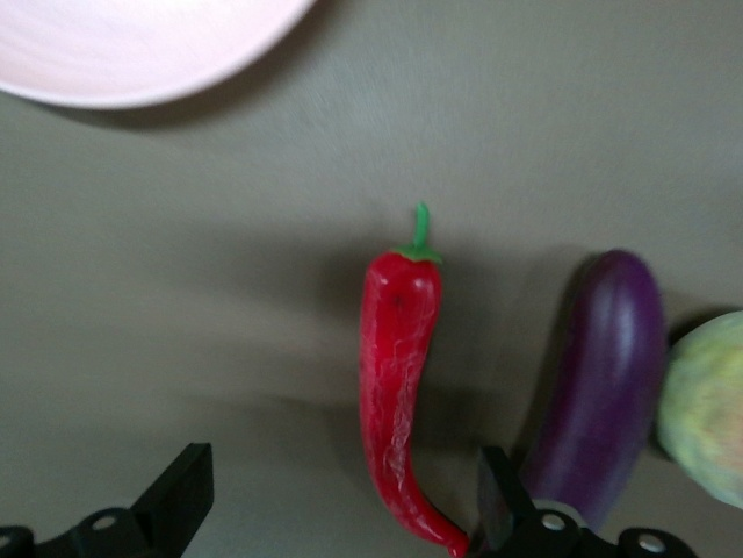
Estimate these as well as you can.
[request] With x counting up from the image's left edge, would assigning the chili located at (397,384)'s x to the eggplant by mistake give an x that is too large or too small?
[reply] too small
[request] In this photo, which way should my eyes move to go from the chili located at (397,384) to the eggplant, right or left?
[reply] right
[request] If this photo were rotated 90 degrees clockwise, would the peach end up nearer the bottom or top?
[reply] bottom
